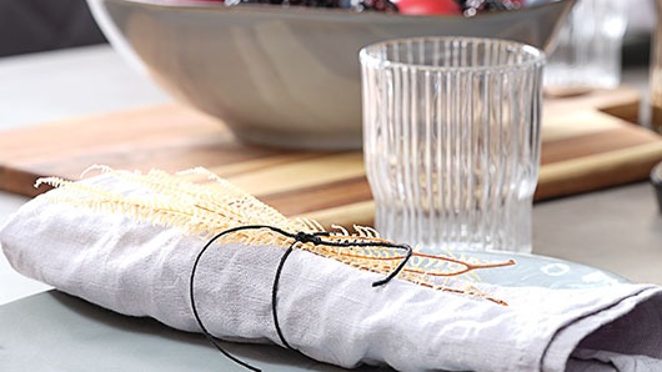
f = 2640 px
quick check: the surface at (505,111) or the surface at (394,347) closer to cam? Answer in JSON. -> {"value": "surface at (394,347)"}
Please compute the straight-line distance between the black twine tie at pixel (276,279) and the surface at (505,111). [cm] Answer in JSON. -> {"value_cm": 17.0}
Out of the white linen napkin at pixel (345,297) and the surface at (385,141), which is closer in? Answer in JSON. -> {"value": "white linen napkin at pixel (345,297)"}
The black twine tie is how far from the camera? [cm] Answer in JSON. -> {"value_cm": 91.6}
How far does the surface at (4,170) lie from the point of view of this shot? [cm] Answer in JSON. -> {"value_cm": 117.4}
